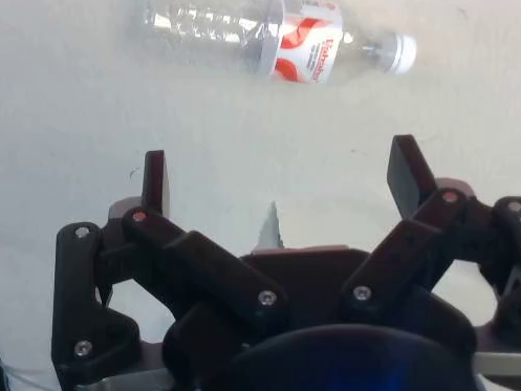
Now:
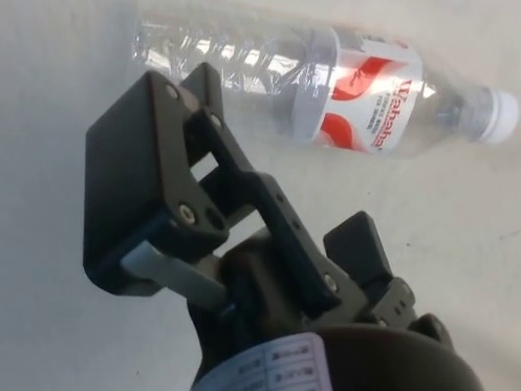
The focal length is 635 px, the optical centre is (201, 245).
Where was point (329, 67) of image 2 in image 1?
[278, 26]
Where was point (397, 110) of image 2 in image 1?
[326, 54]
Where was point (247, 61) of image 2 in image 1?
[225, 20]
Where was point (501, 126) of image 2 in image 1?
[404, 61]
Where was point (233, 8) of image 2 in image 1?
out of view
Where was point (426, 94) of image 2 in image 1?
[347, 41]
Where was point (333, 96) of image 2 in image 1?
[281, 46]
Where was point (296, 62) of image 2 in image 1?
[255, 23]
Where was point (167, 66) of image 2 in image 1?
[168, 26]
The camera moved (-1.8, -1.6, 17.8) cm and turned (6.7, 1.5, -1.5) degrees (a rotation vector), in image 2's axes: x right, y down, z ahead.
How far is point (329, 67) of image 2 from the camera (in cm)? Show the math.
Same point in image 1: (278, 26)
Lens distortion: small
With the camera's turn undone = (278, 26) rotated by (-6.7, -1.5, 1.5) degrees = (264, 108)
Disparity in x = 264 − 329 = -65 px
Pixels from centre = 264 − 201 = 63 px
Depth = (focal length × move right − pixels from centre × move ahead) ÷ disparity = (635 × (-1.8) − 63 × 17.8) ÷ (-65) = (-1143 − 1121.4) ÷ (-65) = -2264.4 ÷ (-65) = 34.8 cm
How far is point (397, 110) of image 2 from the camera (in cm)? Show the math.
Same point in image 1: (326, 54)
Lens distortion: small
With the camera's turn undone = (326, 54) rotated by (-6.7, -1.5, 1.5) degrees = (309, 136)
Disparity in x = 309 − 397 = -88 px
Pixels from centre = 309 − 201 = 108 px
Depth = (focal length × move right − pixels from centre × move ahead) ÷ disparity = (635 × (-1.8) − 108 × 17.8) ÷ (-88) = (-1143 − 1922.4) ÷ (-88) = -3065.4 ÷ (-88) = 34.8 cm
